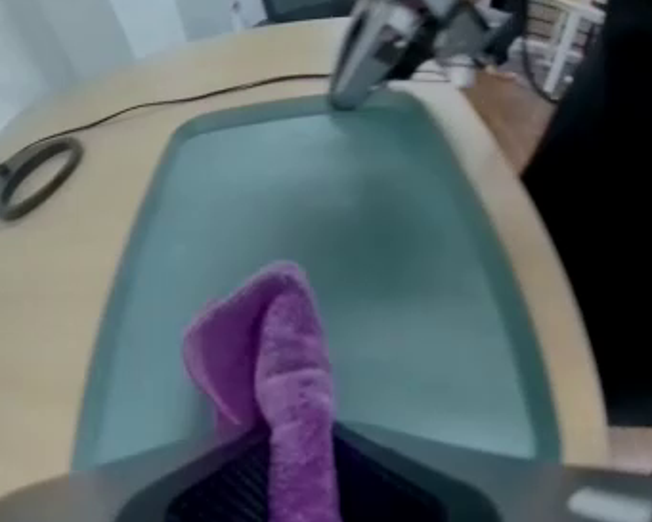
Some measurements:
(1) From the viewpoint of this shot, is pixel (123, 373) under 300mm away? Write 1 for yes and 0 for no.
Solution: 1
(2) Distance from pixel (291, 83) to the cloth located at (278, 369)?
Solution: approximately 342mm
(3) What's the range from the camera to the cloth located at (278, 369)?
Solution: approximately 102mm
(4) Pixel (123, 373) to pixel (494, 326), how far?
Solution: approximately 206mm
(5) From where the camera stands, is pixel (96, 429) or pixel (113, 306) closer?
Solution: pixel (96, 429)
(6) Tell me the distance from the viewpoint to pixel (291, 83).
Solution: approximately 324mm
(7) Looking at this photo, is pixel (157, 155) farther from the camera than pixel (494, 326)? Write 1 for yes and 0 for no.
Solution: 1
